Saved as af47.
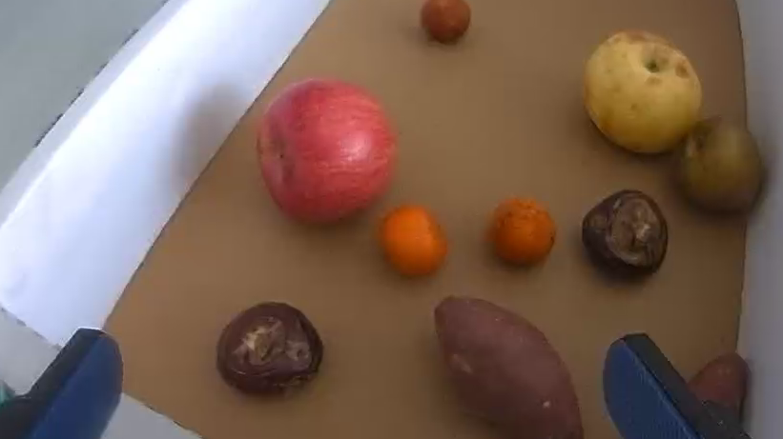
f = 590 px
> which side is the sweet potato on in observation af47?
right
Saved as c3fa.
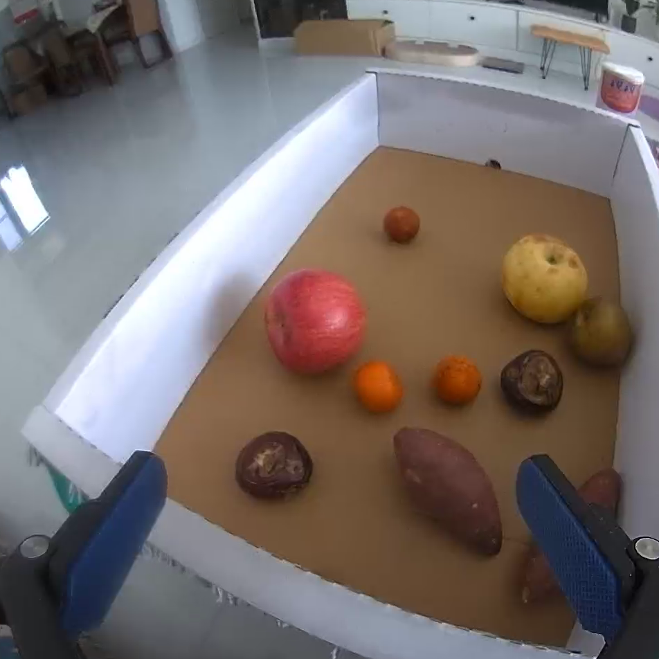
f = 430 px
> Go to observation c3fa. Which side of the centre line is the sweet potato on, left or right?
right
